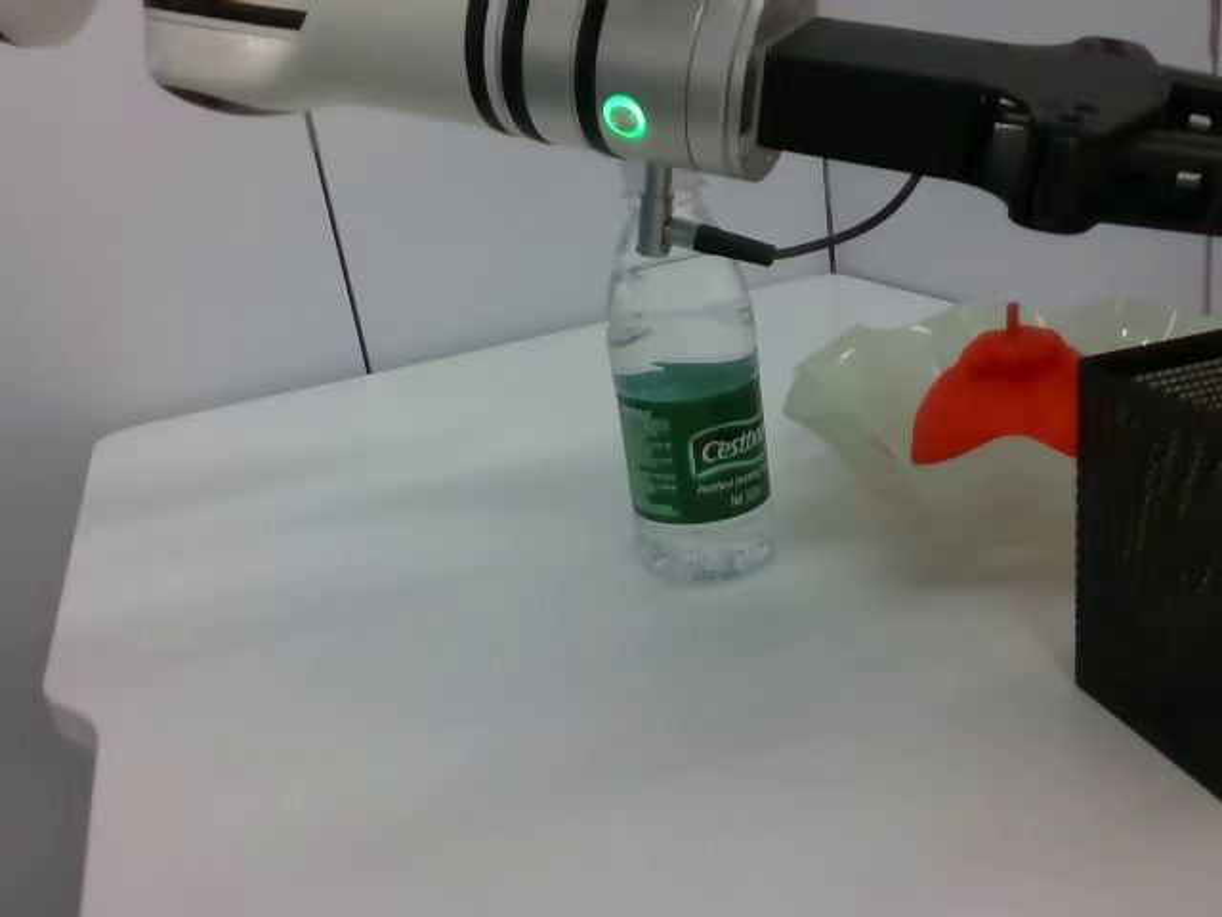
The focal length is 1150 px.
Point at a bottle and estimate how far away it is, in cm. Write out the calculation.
Pixel: (680, 316)
Edge pixels: (614, 378), (756, 364)
Size in pixels = sqrt((756 - 614)**2 + (378 - 364)**2) = 143 px
Actual size ~ 5.7 cm
Distance from the camera = focal length * actual size / size in pixels = 1150 * 5.7 / 143 = 45.8 cm
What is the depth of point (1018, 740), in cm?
35.3
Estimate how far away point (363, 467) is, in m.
0.680
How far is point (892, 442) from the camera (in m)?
0.556
